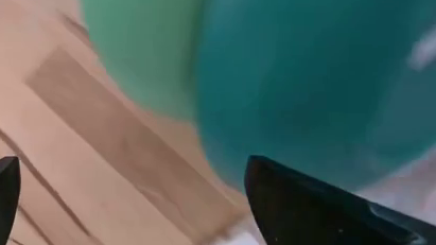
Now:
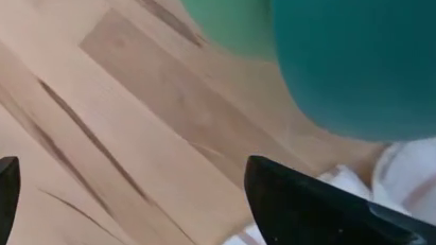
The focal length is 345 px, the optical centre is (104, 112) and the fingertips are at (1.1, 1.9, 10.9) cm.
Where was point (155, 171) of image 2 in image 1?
[99, 210]
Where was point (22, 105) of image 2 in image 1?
out of view
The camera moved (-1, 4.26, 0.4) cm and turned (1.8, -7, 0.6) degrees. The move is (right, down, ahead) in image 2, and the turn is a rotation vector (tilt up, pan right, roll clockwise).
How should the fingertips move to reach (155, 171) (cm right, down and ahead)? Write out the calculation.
Match in image 1: (99, 210)
Lens distortion: small
With the camera's turn undone = (99, 210) rotated by (-1.8, 7, -0.6) degrees = (143, 222)
Shift in y = 222 - 171 = 51 px
Pixels from centre = 222 - 112 = 110 px
Depth = (focal length × move down - pixels from centre × move ahead) / shift = (345 × 4.26 - 110 × 0.4) / 51 = (1469.7 - 44) / 51 = 1425.7 / 51 = 28.0 cm
Right of the camera = (x - centre x) × depth / focal length = (155 - 104) × 28.0 / 345 = 4.1 cm
Down from the camera = (y - centre y) × depth / focal length = (171 - 112) × 28.0 / 345 = 4.8 cm
From the fingertips = (right, down, depth) - fingertips = (4.1, 4.8, 28.0) - (1.1, 1.9, 10.9) = (3.0, 2.9, 17.1) cm
Would the fingertips close on that exact spot? no
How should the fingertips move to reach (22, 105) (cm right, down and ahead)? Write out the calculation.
Match in image 1: out of view, so can't triangulate
Depth ≈ 31.5 cm
Right of the camera = (x - centre x) × depth / focal length = (22 - 104) × 31.5 / 345 = -7.5 cm
Down from the camera = (y - centre y) × depth / focal length = (105 - 112) × 31.5 / 345 = -0.6 cm
From the fingertips = (right, down, depth) - fingertips = (-7.5, -0.6, 31.5) - (1.1, 1.9, 10.9) = (-8.6, -2.5, 20.6) cm
Would the fingertips close on that exact spot? no
